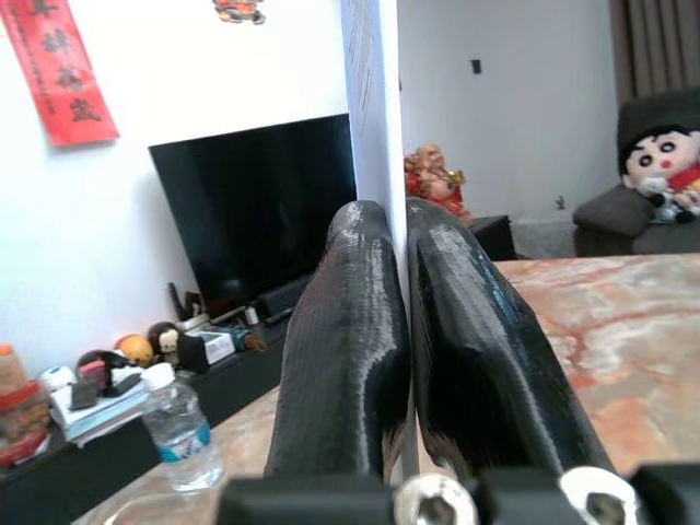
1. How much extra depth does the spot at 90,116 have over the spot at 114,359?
approximately 22.5 centimeters
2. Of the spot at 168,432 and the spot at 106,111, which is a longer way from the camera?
the spot at 106,111
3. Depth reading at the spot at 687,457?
approximately 31.3 centimeters
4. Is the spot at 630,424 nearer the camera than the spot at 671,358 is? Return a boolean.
true
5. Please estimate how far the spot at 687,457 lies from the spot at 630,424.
approximately 4.6 centimeters
